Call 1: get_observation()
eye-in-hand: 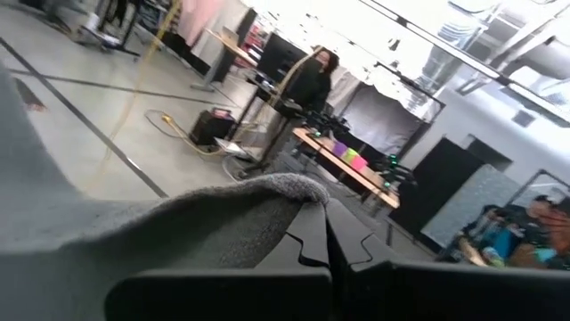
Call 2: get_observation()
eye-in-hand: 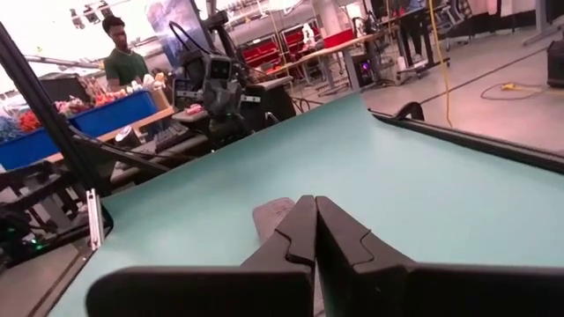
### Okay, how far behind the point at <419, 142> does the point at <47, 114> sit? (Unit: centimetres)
12 cm

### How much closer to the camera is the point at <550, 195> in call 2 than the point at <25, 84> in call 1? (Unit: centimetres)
243 cm

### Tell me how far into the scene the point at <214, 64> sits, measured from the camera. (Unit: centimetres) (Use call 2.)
58 cm

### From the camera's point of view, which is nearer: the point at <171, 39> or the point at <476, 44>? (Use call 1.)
The point at <476, 44>

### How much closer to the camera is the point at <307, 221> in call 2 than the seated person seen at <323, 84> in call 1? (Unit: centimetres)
340 cm

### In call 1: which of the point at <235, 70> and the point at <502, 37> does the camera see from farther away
The point at <235, 70>

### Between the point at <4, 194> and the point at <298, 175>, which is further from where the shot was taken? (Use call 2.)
The point at <4, 194>

